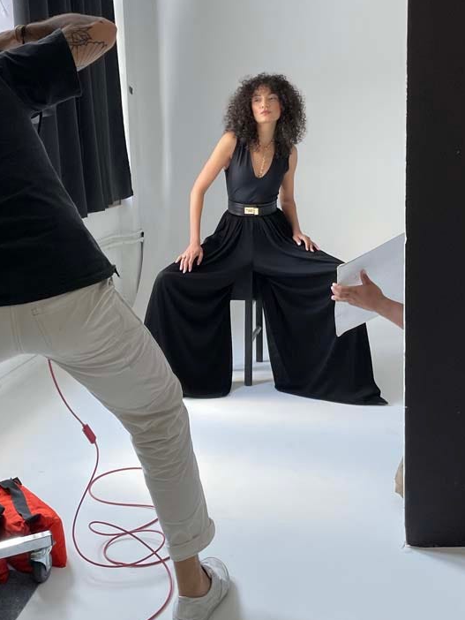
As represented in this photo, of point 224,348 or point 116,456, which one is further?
point 224,348

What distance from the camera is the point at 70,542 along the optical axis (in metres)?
1.82

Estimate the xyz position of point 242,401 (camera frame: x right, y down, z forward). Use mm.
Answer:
(35, 336, 2807)

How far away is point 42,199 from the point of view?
1.28 m

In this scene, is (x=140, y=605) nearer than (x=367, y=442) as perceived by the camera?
Yes

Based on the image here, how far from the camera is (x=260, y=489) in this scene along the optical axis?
6.82ft

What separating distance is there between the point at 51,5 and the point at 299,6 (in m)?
1.43

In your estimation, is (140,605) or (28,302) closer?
(28,302)

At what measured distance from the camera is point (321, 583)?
164 centimetres

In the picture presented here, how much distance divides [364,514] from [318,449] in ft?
1.38

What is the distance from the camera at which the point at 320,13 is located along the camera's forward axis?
12.6 ft

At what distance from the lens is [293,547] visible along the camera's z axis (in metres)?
1.78

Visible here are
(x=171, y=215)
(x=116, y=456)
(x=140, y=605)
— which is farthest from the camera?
(x=171, y=215)

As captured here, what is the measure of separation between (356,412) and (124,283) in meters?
1.83

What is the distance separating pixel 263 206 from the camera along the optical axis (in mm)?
3029

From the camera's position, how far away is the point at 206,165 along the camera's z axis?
10.0 ft

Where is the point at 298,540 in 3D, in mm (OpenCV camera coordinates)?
(155, 542, 1809)

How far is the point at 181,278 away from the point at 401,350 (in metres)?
1.17

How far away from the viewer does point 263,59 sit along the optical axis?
12.9 ft

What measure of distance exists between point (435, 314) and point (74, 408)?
154 centimetres

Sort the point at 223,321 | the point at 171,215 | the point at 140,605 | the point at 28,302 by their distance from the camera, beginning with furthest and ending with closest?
the point at 171,215 → the point at 223,321 → the point at 140,605 → the point at 28,302

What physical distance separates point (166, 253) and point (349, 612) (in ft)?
9.33

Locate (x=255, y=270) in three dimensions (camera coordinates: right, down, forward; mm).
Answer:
(88, -153, 2897)
